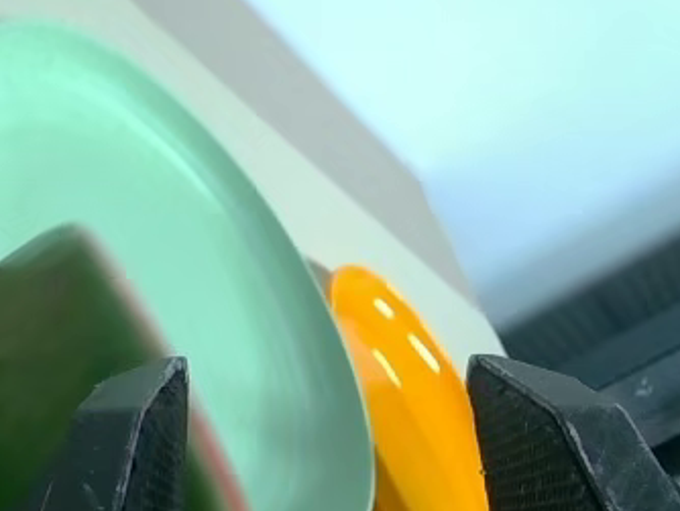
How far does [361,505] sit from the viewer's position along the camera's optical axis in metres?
0.27

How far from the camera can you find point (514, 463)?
92 mm

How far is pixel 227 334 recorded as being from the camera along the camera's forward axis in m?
0.32

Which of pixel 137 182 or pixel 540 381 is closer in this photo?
pixel 540 381

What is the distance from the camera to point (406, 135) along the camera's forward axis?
0.94 meters

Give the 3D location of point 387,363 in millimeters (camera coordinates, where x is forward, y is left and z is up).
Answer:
(473, -28, -64)

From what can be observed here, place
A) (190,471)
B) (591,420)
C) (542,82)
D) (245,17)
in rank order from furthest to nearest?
(542,82) → (245,17) → (190,471) → (591,420)

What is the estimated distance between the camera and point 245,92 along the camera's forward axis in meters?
0.56

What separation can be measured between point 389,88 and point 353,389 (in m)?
0.59

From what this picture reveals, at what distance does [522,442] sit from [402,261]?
0.60 m

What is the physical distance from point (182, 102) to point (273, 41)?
1.364 feet

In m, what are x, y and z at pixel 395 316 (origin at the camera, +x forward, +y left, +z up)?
(0.478, -0.032, -0.036)

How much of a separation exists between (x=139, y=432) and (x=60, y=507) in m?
0.01

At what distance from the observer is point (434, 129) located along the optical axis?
0.94 meters

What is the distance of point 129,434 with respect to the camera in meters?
0.08

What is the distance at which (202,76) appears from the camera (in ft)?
1.65

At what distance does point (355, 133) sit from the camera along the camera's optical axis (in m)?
0.82

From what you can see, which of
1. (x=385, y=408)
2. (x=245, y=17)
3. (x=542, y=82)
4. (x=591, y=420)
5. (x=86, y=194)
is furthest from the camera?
(x=542, y=82)

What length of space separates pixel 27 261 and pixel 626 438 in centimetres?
11.5

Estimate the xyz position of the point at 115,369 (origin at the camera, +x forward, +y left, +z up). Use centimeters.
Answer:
(11.9, 3.4, -1.7)

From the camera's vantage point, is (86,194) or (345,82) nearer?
(86,194)

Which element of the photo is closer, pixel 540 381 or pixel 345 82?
pixel 540 381
